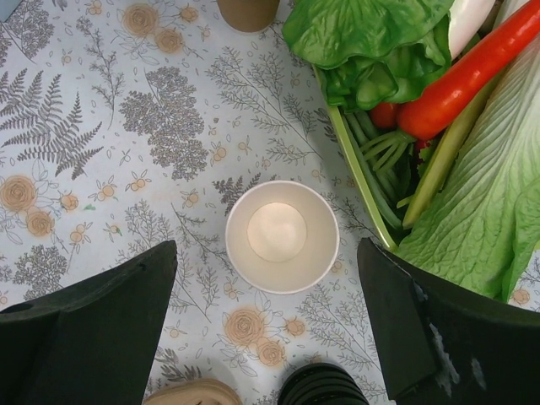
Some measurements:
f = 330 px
Which gripper side, left or right, should face the brown pulp cup carrier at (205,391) for a sideways push, as the camera sees it?
Left
Suppose a hand presses on the camera-view right side of the brown pulp cup carrier and shoves it sideways; will the brown pulp cup carrier go away from the gripper or toward the gripper?
Away from the gripper
